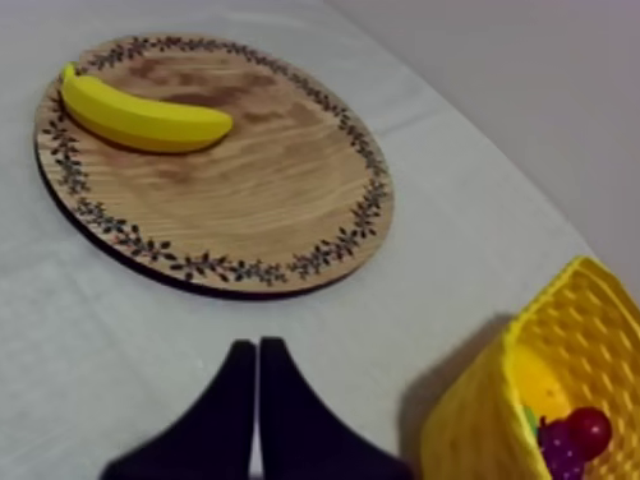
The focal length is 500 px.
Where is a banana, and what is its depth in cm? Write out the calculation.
Position in the image: (153, 125)
Opposite edges: (131, 147), (147, 99)
Size in pixels = sqrt((147 - 131)^2 + (147 - 99)^2) = 51 px
True size ≈ 3.6 cm
Depth = focal length * true size / size in pixels = 500 * 3.6 / 51 = 35.3 cm
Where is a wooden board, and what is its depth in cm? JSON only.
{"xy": [252, 217], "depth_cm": 35.6}
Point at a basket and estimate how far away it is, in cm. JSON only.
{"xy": [580, 338], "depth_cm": 35.3}
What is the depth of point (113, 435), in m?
0.23
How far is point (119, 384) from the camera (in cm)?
25.1
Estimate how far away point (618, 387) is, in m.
0.33
